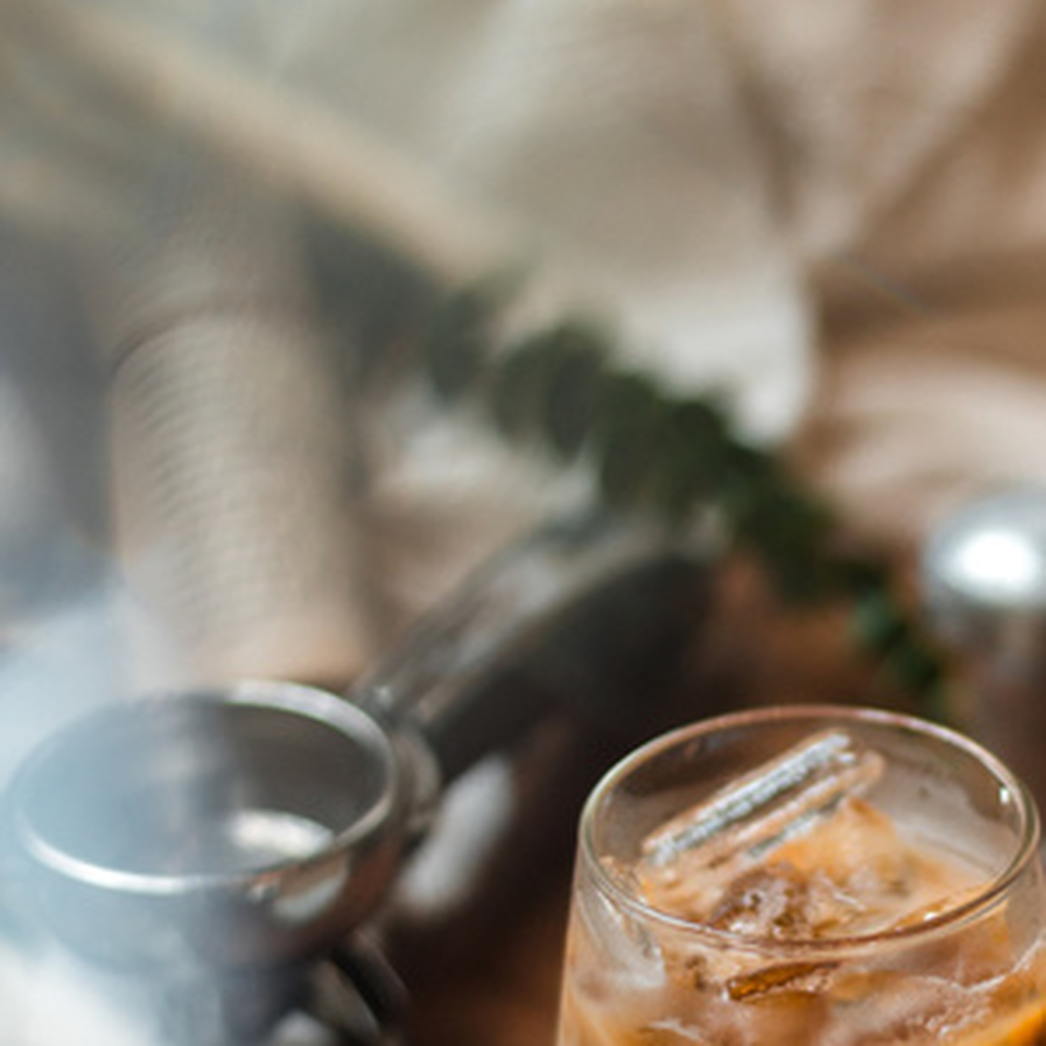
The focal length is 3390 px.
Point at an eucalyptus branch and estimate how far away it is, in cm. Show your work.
Location: (673, 467)
Edge pixels: (439, 309), (942, 666)
Apparent size = sqrt((942 - 439)^2 + (666 - 309)^2) = 617 px
True size ≈ 12.5 cm
Depth = focal length * true size / apparent size = 3390 * 12.5 / 617 = 68.7 cm
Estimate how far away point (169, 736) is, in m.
0.58
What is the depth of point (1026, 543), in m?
0.62
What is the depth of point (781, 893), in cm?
49.9
